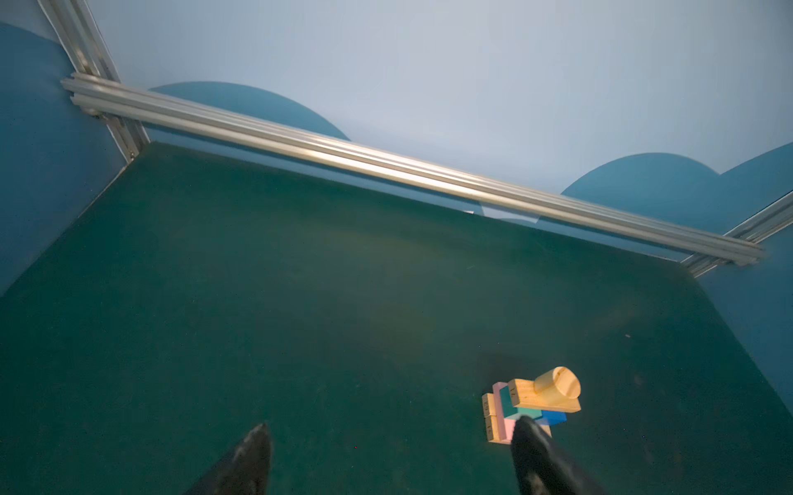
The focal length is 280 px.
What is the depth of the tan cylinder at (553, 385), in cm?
27.4
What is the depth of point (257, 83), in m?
0.42
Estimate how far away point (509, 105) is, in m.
0.43
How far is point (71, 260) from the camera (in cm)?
33.1
